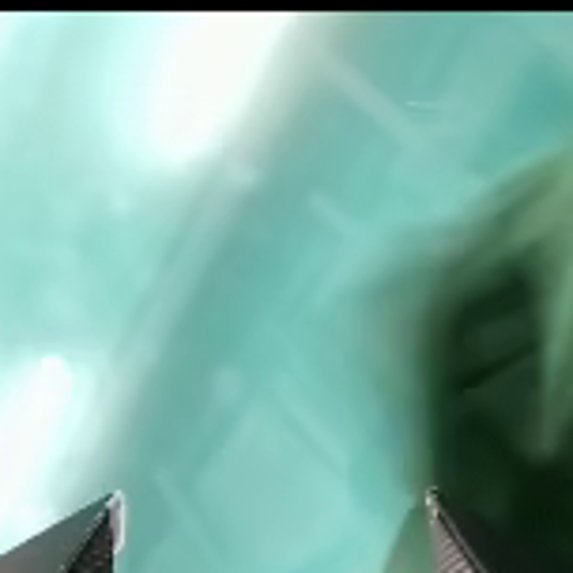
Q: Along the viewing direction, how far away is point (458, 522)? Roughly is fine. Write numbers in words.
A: Fifteen centimetres
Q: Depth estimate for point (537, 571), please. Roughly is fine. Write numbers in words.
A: Twelve centimetres
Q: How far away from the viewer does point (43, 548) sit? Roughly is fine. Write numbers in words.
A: Thirteen centimetres
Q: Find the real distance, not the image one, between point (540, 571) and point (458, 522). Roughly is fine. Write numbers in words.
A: Two centimetres
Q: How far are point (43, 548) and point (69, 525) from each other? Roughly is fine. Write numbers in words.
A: One centimetre
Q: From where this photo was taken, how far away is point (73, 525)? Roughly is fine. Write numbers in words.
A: Fourteen centimetres
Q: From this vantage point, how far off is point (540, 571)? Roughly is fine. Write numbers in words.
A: Twelve centimetres
